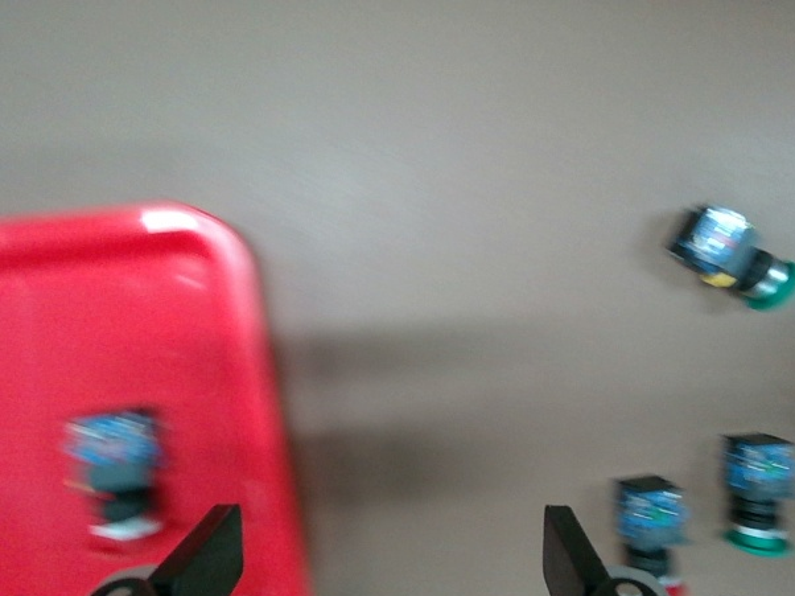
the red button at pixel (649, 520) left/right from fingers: 15.6 cm right
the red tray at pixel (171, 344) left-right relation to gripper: left
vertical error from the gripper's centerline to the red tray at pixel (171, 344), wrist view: 3.8 cm up
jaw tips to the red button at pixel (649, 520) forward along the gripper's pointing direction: 16.4 cm
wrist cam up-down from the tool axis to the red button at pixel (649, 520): 8.2 cm down
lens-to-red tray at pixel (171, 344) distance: 29.6 cm
